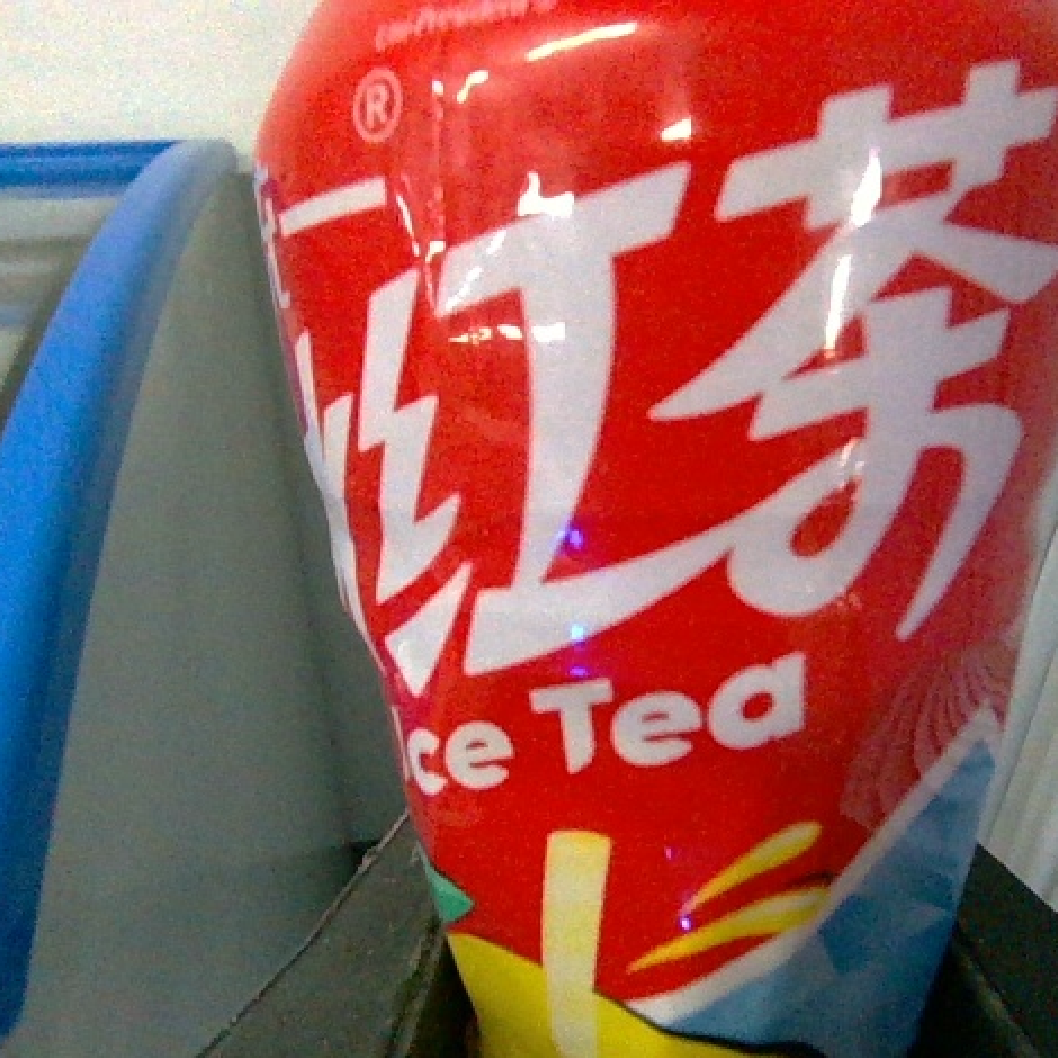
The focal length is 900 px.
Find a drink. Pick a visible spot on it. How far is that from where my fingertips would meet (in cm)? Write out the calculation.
Where the fingertips would meet: at (654, 752), depth ≈ 10.0 cm
Drink: at (680, 305), depth ≈ 5.6 cm
Ahead = object depth − fingertip depth = 5.6 − 10.0 = -4.4 cm
Right of the fingertips ≈ -0.2 cm
Down from the fingertips ≈ -3.8 cm
Total distance = √(ahead² + right² + down²) = √((-4.4)² + (-0.2)² + (-3.8)²) = 5.8 cm
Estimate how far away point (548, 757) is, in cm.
6.1
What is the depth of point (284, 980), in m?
0.064
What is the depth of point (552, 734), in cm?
6.1
